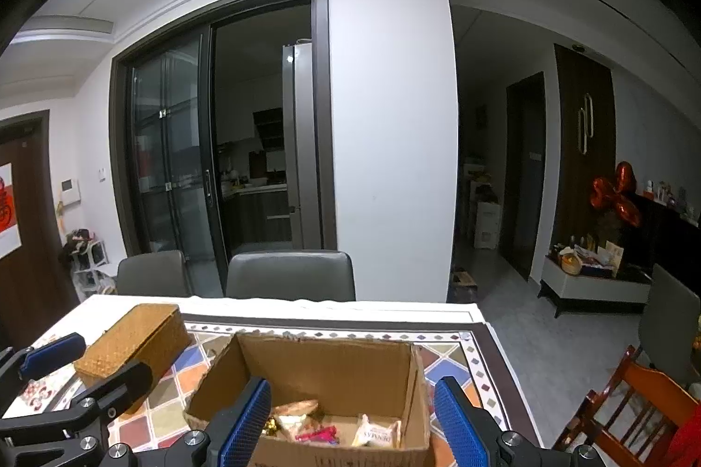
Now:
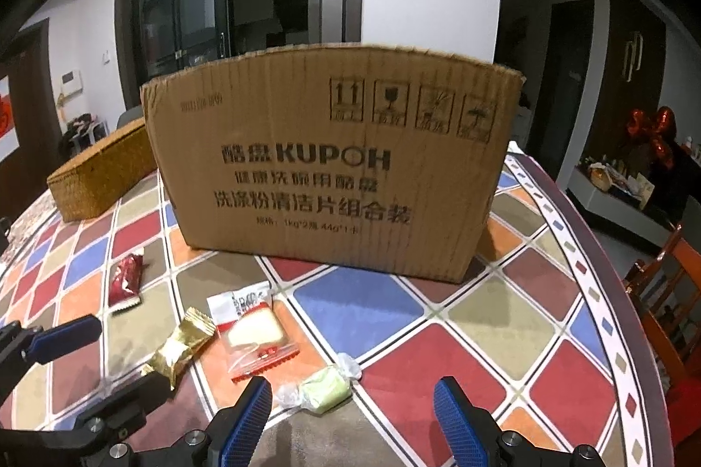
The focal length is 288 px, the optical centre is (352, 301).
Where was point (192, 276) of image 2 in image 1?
out of view
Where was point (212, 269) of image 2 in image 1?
out of view
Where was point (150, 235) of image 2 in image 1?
hidden
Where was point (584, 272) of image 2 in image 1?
hidden
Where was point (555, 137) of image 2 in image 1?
[525, 228]
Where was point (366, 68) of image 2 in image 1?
[334, 455]
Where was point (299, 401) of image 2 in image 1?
out of view
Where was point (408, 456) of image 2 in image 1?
out of view
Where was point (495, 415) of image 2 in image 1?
out of view
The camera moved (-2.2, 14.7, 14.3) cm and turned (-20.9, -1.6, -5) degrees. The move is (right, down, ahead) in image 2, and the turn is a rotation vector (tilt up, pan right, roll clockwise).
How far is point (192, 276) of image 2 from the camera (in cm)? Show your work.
In image 1: out of view, so can't triangulate
Estimated depth ≈ 20.2 cm
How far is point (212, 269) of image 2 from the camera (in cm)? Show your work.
In image 1: out of view, so can't triangulate
Estimated depth ≈ 20.8 cm
